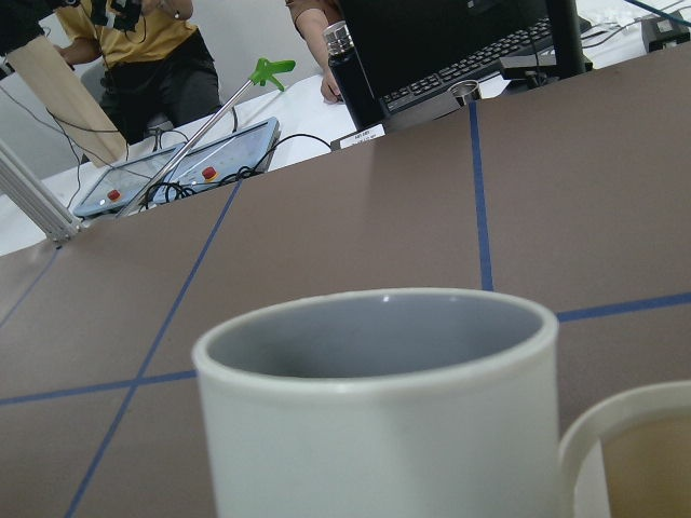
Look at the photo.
What distance is the spot at pixel 585,207 from the camera at (centimetres)? No need to be exact. Just the number. 48
Between the spot at pixel 337,475 and the spot at pixel 452,358, what's closest to the camera? spot at pixel 337,475
Depth-wise, the spot at pixel 545,322 or the spot at pixel 534,270: which comes first? spot at pixel 545,322
Identify the one closer to the camera: the spot at pixel 585,439 or the spot at pixel 131,329. spot at pixel 585,439
